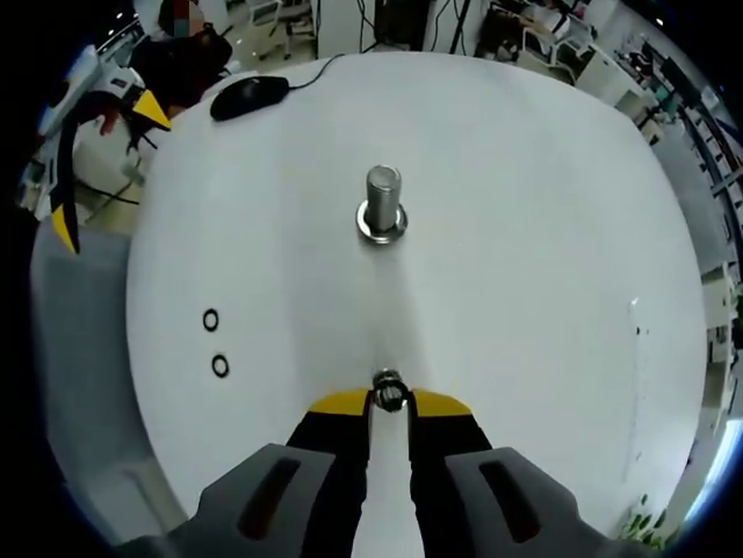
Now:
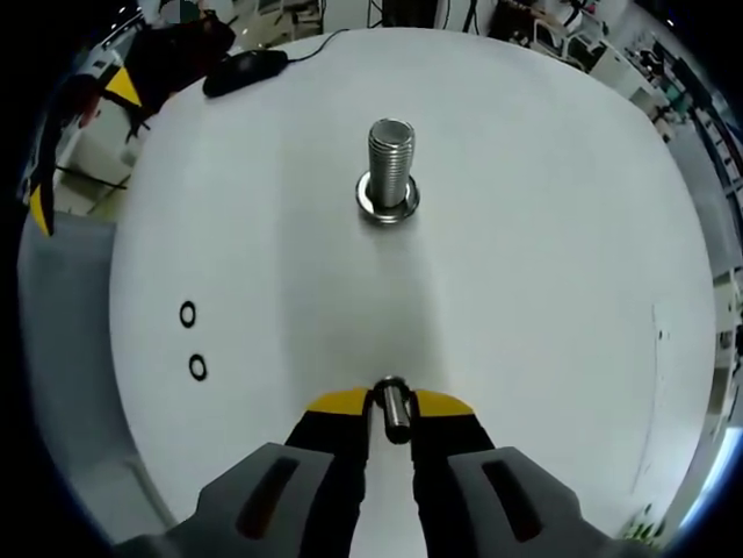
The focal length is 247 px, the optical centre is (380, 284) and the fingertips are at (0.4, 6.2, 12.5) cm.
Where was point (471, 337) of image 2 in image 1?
[456, 341]
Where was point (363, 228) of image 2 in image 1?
[362, 248]
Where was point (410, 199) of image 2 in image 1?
[400, 223]
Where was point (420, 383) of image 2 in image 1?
[417, 383]
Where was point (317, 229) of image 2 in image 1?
[323, 249]
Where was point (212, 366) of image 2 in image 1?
[233, 365]
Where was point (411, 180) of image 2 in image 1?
[400, 208]
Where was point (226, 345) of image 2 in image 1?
[246, 347]
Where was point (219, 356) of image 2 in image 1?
[241, 356]
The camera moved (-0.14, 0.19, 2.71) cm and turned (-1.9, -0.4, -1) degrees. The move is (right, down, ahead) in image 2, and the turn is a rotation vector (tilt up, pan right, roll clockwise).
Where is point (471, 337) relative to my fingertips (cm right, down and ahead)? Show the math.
Match in image 1: (456, 341)
Lens distortion: too large to triangulate
Depth ≈ 13.6 cm
Right of the camera ≈ 5.4 cm
Down from the camera ≈ 3.2 cm
From the fingertips = (right, down, depth) - fingertips = (5.4, 3.2, 13.6) - (0.4, 6.2, 12.5) = (5.0, -3.0, 1.1) cm
Is that point where the fingertips would close? no
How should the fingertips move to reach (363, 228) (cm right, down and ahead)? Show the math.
Match in image 1: (362, 248)
Lens distortion: small
Without the rotation = (362, 248) rotated by (1.9, 0.4, 1) degrees = (364, 239)
Disparity in y = 239 - 228 = 11 px
Pixels from centre = 239 - 284 = -45 px
Depth = (focal length * move down - pixels from centre * move ahead) / disparity = (247 * 0.19 - (-45) * 2.71) / 11 = (46.93 - (-121.95)) / 11 = 168.88 / 11 = 15.4 cm
Right of the camera = (x - centre x) * depth / focal length = (363 - 380) * 15.4 / 247 = -1.1 cm
Down from the camera = (y - centre y) * depth / focal length = (228 - 284) * 15.4 / 247 = -3.5 cm
From the fingertips = (right, down, depth) - fingertips = (-1.1, -3.5, 15.4) - (0.4, 6.2, 12.5) = (-1.5, -9.7, 2.9) cm
Is that point where the fingertips would close? no
